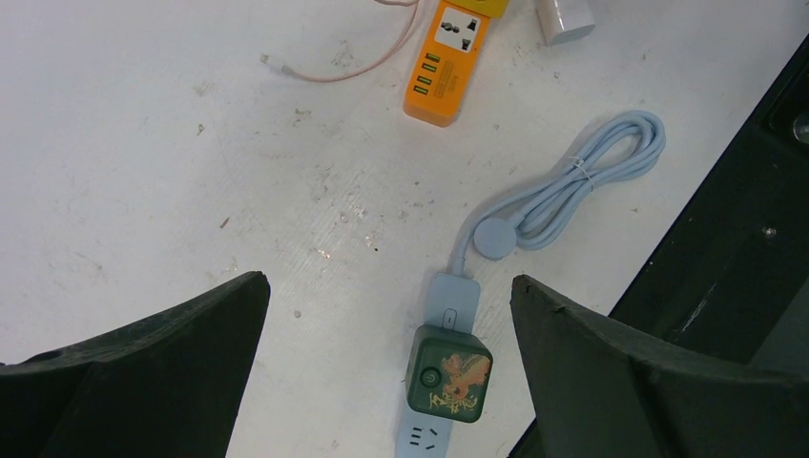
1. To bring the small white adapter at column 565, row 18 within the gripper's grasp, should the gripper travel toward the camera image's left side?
No
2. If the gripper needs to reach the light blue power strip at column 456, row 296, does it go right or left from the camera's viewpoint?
Right
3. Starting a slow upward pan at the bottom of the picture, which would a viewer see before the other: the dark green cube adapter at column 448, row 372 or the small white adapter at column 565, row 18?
The dark green cube adapter
